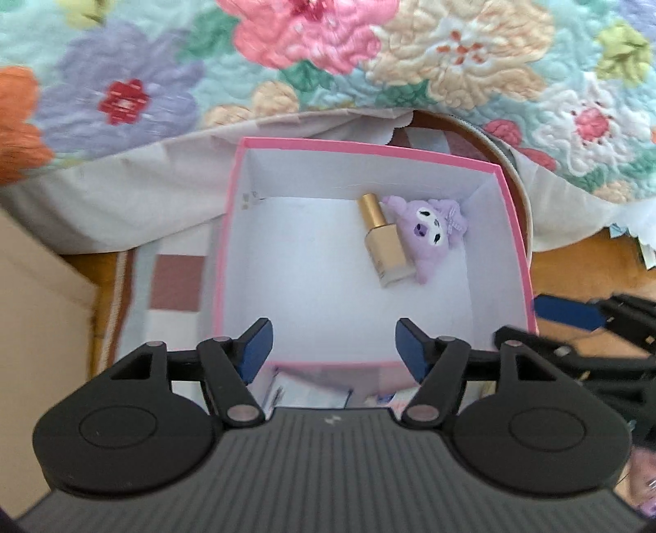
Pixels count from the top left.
The distance from the camera to the floral quilt at pixel (x=328, y=62) is 9.5 inches.
The distance between the camera and the gold cap at pixel (x=372, y=211) comes out to 13.6 inches.
In terms of distance to the camera, between the pink-rimmed box at pixel (x=514, y=231) and the purple plush toy at pixel (x=430, y=231) the larger belongs to the purple plush toy.
From the camera's viewpoint, the closer of pixel (x=463, y=200) and pixel (x=165, y=203) is pixel (x=165, y=203).
Of pixel (x=379, y=118) and pixel (x=114, y=119), the shallower in depth is pixel (x=114, y=119).
